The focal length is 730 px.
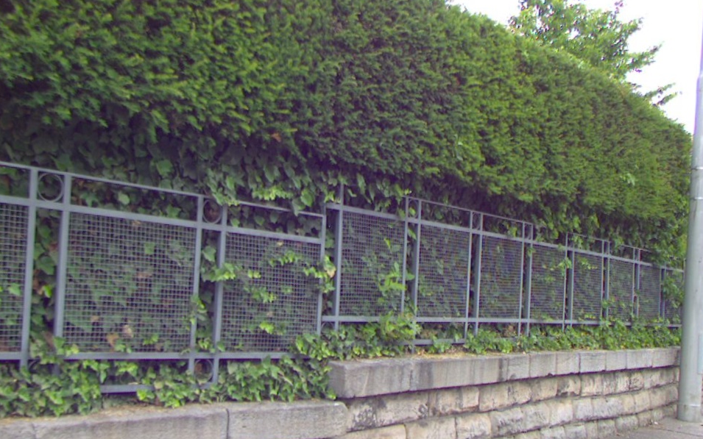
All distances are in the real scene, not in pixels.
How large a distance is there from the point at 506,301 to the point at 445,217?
1.07 meters

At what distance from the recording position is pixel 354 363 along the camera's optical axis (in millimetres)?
4112

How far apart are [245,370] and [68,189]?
1279mm

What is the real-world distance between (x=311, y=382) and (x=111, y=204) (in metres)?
1.47

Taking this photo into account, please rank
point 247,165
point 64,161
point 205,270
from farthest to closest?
point 247,165, point 205,270, point 64,161

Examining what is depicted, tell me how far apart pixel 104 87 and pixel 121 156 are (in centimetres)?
45

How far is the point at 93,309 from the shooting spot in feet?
10.8

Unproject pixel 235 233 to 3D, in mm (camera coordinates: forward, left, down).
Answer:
(3939, 633, 71)

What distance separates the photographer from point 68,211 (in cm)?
320

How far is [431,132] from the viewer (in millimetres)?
4883

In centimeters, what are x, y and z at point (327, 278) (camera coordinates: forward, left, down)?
(433, 14, 34)

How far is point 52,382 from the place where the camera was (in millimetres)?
3031

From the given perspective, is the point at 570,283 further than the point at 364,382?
Yes

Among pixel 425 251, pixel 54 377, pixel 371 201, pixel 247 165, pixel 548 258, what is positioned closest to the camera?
pixel 54 377

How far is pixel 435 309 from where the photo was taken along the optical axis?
524 cm

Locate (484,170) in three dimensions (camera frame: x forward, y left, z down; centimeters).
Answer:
(544, -94, -33)

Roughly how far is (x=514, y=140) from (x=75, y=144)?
348 cm

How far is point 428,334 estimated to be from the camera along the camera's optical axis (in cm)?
517

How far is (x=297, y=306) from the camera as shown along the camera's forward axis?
164 inches

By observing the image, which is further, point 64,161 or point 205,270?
point 205,270

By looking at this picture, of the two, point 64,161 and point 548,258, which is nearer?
point 64,161

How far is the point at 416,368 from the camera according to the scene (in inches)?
181

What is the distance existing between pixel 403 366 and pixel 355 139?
1357 mm
